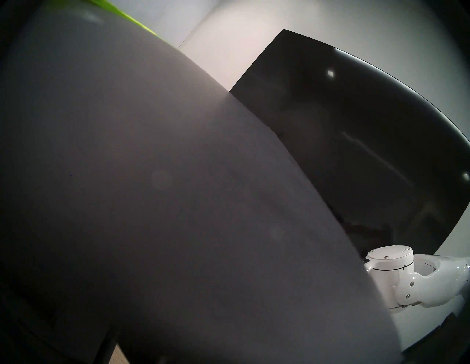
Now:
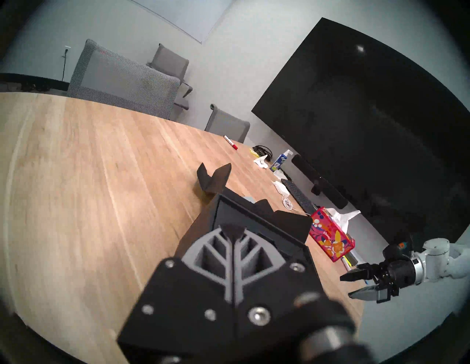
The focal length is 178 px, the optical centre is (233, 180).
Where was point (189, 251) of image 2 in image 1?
moved
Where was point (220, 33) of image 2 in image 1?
[190, 46]
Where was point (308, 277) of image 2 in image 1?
on the gripper
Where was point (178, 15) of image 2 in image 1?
[151, 25]
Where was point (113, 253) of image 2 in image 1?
out of view
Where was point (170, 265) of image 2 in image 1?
on the gripper
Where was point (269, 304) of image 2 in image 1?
on the gripper
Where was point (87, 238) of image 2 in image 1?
out of view
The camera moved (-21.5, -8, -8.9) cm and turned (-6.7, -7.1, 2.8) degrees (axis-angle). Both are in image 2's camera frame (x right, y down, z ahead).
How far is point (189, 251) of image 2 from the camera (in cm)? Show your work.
Same point in image 1: it moved, so can't triangulate
Estimated depth ≈ 8.7 cm
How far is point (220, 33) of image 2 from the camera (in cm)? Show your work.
Same point in image 1: (190, 46)
Lens distortion: too large to triangulate
Estimated depth ≈ 191.9 cm
